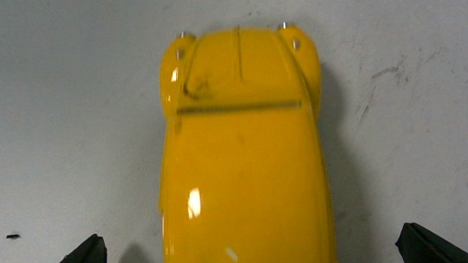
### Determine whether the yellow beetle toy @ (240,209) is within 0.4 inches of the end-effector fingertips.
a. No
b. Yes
a

